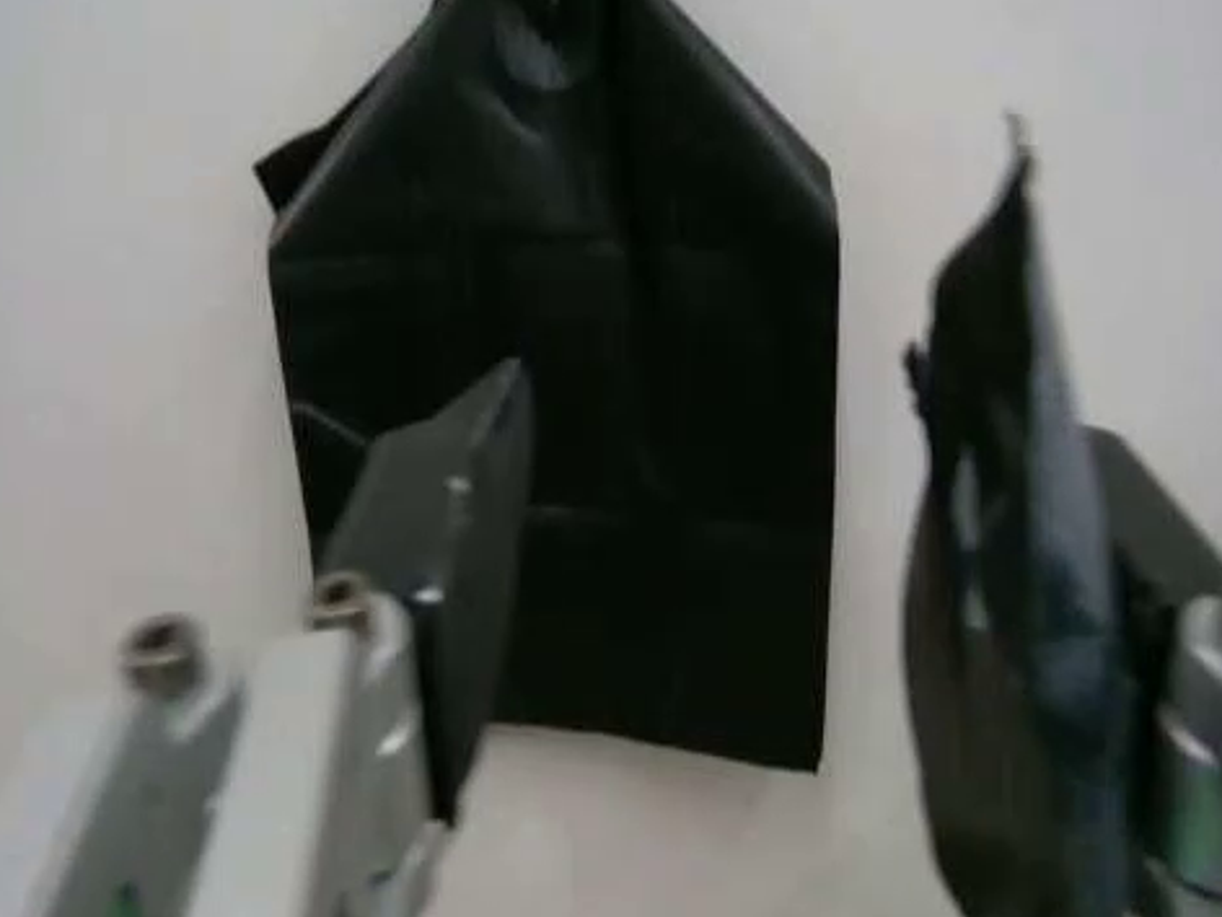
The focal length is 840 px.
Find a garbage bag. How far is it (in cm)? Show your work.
Location: (560, 190)
Opposite edges: (270, 275), (837, 275)
Size in pixels = 837 - 270 = 567 px
Actual size ≈ 30.3 cm
Distance = focal length * actual size / size in pixels = 840 * 30.3 / 567 = 44.9 cm
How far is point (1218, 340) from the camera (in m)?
0.462
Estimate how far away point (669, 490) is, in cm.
47.6
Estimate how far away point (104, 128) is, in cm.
47.8
